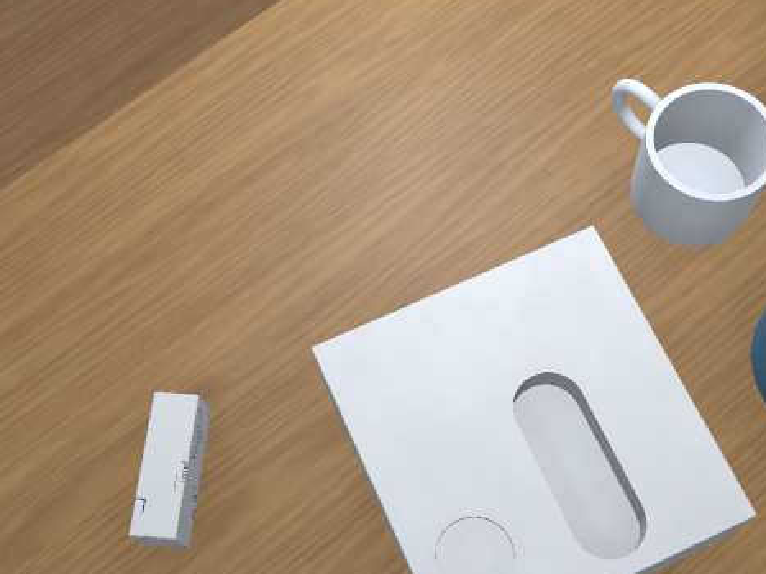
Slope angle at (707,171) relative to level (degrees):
0
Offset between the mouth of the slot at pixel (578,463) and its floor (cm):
2
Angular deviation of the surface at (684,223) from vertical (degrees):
1
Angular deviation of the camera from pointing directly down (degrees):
23
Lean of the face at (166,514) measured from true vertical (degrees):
90
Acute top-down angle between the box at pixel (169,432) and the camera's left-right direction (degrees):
84
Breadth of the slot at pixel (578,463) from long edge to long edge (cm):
4
